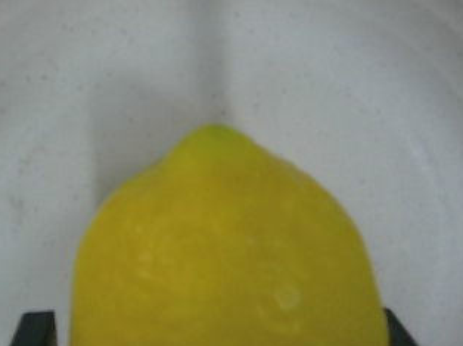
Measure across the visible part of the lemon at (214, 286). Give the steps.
True size ≈ 5.7 cm
Endpoints: (72, 286), (376, 286)
Apparent size = 376 − 72 = 304 px
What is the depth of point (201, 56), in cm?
15.2
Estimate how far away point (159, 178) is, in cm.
12.8
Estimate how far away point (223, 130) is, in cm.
13.9
